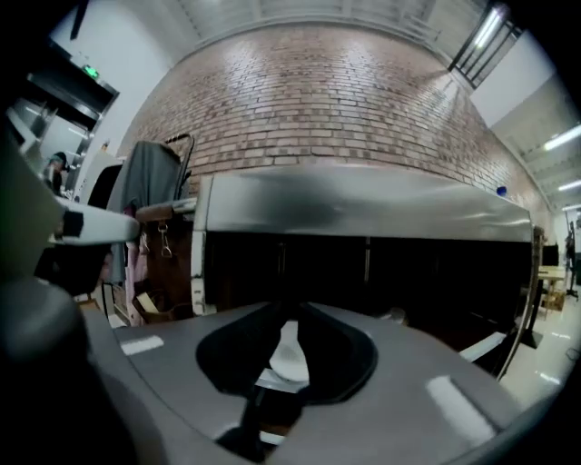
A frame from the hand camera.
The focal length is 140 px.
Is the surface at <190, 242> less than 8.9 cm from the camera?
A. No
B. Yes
A.
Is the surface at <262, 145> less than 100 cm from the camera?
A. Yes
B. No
A.
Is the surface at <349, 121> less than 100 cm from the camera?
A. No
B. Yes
B.
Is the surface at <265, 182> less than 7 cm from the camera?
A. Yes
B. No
B.
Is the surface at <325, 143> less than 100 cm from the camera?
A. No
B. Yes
B.
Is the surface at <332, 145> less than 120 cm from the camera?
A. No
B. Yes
B.
